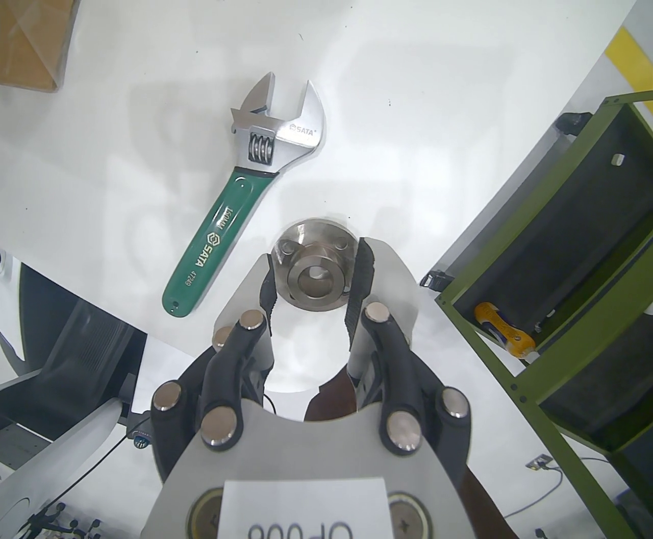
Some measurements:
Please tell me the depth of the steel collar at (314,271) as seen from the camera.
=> 13 cm.
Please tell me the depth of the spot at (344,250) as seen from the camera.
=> 13 cm.
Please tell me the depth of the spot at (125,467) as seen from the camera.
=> 125 cm.
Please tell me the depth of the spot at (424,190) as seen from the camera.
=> 13 cm.
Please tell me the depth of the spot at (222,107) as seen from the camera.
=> 12 cm.
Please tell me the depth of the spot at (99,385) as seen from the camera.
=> 58 cm.
